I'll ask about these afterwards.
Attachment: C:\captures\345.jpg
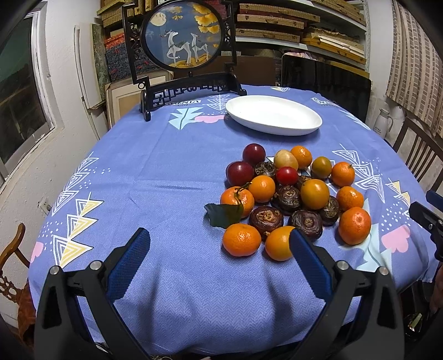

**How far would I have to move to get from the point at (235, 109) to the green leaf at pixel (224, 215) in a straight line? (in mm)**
Approximately 349 mm.

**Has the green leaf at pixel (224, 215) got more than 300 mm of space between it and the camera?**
no

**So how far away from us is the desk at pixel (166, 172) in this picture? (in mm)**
It's roughly 276 mm from the lens.

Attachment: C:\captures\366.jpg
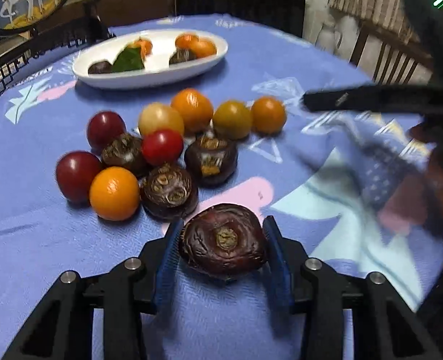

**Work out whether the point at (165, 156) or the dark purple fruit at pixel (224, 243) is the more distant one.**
Probably the point at (165, 156).

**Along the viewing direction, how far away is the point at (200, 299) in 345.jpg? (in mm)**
Around 131 mm.

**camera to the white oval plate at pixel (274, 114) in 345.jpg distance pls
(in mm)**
440 mm from the camera.

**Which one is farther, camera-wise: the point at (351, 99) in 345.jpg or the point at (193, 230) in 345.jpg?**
The point at (351, 99) in 345.jpg is deeper.

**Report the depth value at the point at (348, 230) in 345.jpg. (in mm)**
I'd estimate 149 mm.

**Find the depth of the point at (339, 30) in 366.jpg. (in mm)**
I'd say 1110 mm.

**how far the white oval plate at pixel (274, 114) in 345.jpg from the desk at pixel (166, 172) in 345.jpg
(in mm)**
Estimated: 344 mm.

